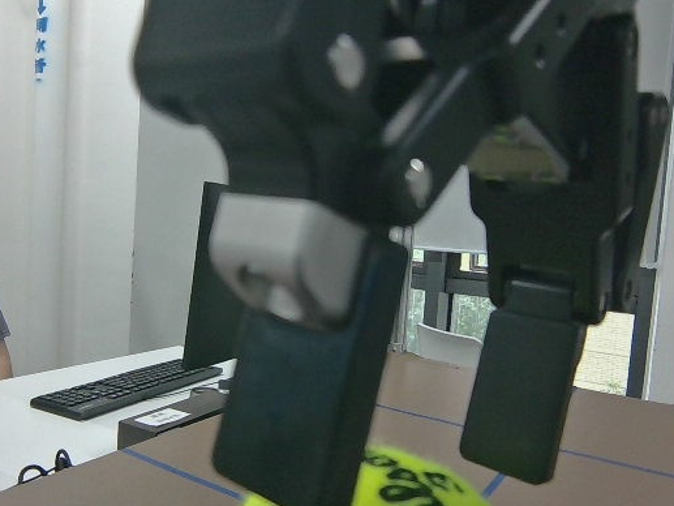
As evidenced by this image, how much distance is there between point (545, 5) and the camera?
96 millimetres

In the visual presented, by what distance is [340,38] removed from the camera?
7.0 cm

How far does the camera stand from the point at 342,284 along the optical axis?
8.2 centimetres

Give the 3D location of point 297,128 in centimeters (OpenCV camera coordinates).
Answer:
(-0.5, -1.4, 7.1)

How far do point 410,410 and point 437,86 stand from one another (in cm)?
93.7

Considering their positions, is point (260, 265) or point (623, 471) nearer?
point (260, 265)

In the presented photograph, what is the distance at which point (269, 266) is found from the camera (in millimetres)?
78

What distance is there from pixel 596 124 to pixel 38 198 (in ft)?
8.43

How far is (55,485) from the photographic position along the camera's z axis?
2.031 ft

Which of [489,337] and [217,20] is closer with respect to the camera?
[217,20]

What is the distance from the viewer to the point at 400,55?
0.09m

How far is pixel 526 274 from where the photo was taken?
6.31 inches

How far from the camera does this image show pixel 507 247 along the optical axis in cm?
15.9

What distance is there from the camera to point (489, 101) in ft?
0.31

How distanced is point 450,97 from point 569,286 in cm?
8.4

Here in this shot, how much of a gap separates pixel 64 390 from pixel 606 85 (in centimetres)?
128.2

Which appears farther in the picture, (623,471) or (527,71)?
(623,471)

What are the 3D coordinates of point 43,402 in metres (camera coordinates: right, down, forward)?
(-0.566, 0.288, 1.140)

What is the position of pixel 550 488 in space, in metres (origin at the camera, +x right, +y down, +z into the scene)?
(0.253, 0.280, 0.719)

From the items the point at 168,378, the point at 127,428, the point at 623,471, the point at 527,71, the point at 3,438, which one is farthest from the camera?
the point at 168,378

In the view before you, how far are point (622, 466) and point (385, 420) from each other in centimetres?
32.6

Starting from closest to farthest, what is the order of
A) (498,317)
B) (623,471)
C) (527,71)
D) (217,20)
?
1. (217,20)
2. (527,71)
3. (498,317)
4. (623,471)
